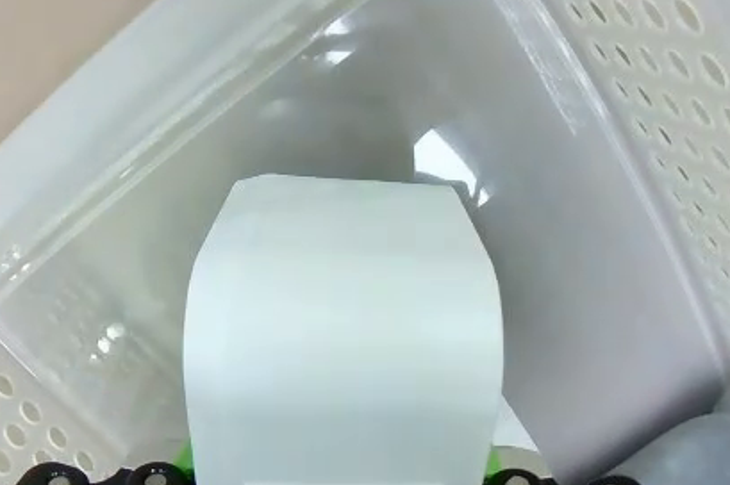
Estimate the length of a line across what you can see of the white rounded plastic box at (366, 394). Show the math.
True size ≈ 4.3 cm
Endpoints: (186, 394), (500, 394)
Size in pixels = 500 − 186 = 314 px
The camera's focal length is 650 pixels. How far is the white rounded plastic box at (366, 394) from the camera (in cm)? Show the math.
Distance from the camera = focal length × true size / size in pixels = 650 × 4.3 / 314 = 8.9 cm
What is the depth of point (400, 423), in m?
0.084
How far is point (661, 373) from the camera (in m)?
0.173
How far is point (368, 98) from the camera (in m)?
0.158
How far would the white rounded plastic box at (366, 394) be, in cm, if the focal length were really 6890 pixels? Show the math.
Distance from the camera = focal length × true size / size in pixels = 6890 × 4.3 / 314 = 94.4 cm
